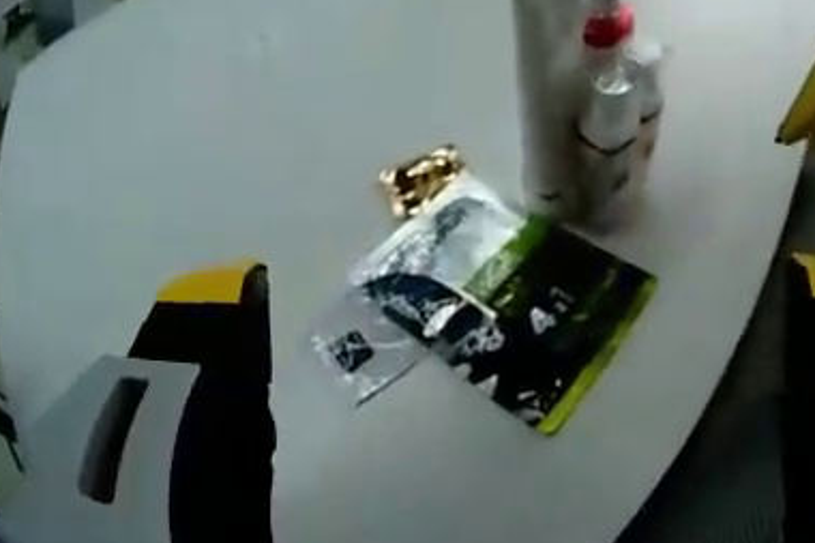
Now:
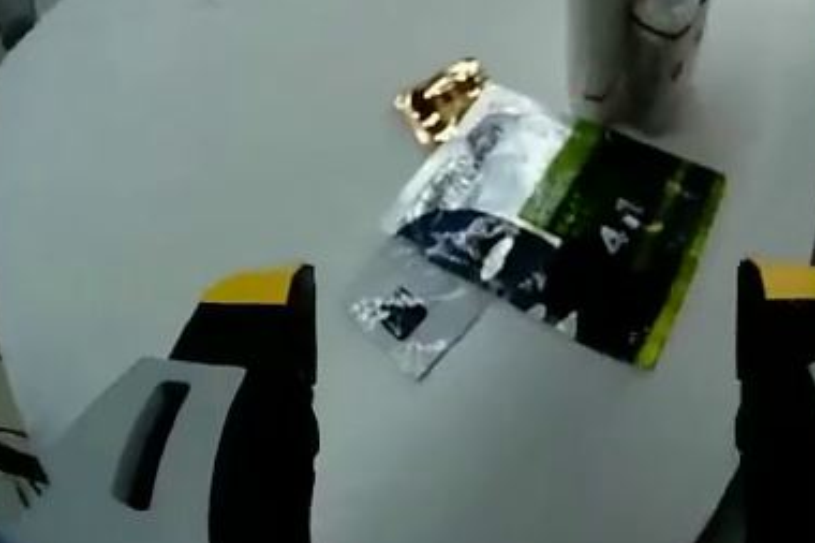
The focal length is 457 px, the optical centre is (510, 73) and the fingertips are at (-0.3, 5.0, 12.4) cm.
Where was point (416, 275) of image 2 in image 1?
[369, 322]
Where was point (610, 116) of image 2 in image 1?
[559, 214]
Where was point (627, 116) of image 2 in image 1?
[575, 216]
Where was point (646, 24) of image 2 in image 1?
[588, 140]
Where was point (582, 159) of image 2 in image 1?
[528, 248]
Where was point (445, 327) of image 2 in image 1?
[386, 368]
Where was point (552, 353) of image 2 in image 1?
[471, 406]
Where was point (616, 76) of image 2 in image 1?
[566, 180]
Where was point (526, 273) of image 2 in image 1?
[461, 337]
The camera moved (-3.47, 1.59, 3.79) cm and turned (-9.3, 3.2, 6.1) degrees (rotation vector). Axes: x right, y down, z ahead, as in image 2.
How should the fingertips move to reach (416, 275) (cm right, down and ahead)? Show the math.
In image 1: (369, 322)
Lens distortion: too large to triangulate
Depth by eye ≈ 21.3 cm
Right of the camera ≈ -4.8 cm
Down from the camera ≈ 10.3 cm
Offset = (right, down, depth) - fingertips = (-4.8, 10.3, 21.3) - (-0.3, 5.0, 12.4) = (-4.5, 5.3, 8.9) cm
Would closing now pinch that exact spot? no
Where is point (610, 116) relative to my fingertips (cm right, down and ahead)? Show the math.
In image 1: (559, 214)
Lens distortion: small
Corrected for the turn = (559, 214) rotated by (9.3, -3.2, -6.1) degrees = (542, 131)
Disparity in x = 542 - 610 = -68 px
Pixels from centre = 542 - 510 = 32 px
Depth = (focal length · move right - pixels from centre · move ahead) / disparity = (457 · (-3.47) - 32 · 3.79) / (-68) = (-1585.79 - 121.28) / (-68) = -1707.07 / (-68) = 25.1 cm
Right of the camera = (x - centre x) · depth / focal length = (610 - 510) · 25.1 / 457 = 5.5 cm
Down from the camera = (y - centre y) · depth / focal length = (116 - 73) · 25.1 / 457 = 2.4 cm
Offset = (right, down, depth) - fingertips = (5.5, 2.4, 25.1) - (-0.3, 5.0, 12.4) = (5.8, -2.6, 12.7) cm
Would closing now pinch that exact spot? no
